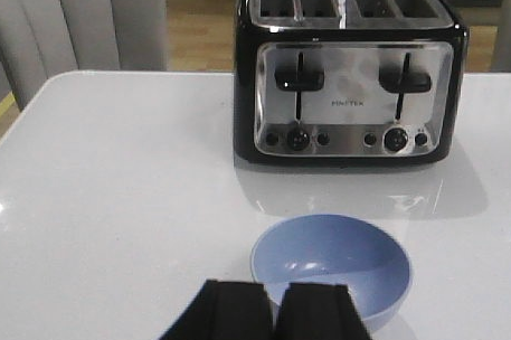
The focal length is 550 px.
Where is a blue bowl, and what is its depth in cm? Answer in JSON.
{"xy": [327, 249], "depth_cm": 51.5}
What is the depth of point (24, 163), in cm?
67.3
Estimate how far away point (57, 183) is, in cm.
63.9
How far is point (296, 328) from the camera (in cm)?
9.8
